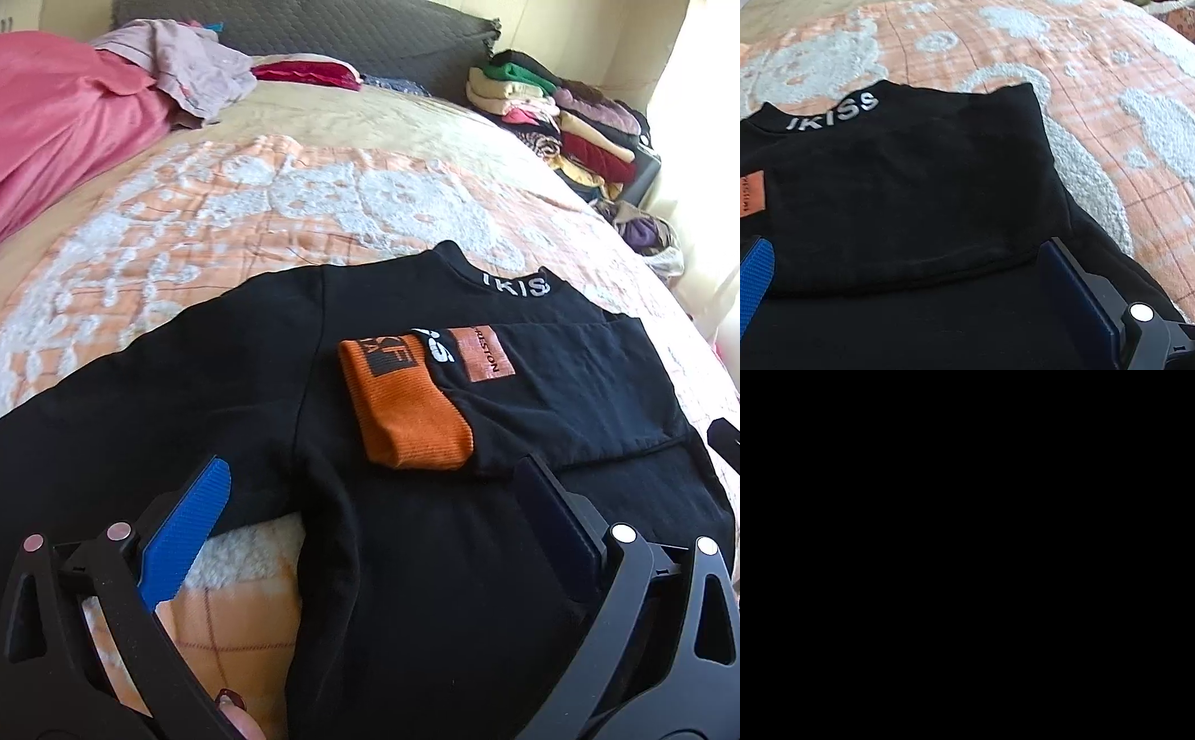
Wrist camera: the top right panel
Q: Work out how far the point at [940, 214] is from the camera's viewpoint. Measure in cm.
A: 22.4 centimeters
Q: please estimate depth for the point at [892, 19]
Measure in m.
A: 0.509 meters
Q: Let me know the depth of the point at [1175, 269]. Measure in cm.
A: 18.6 centimeters
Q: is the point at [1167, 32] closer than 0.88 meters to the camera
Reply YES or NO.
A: YES
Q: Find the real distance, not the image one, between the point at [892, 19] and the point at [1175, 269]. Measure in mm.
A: 535 millimeters
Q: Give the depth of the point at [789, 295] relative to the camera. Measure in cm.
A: 17.8 centimeters
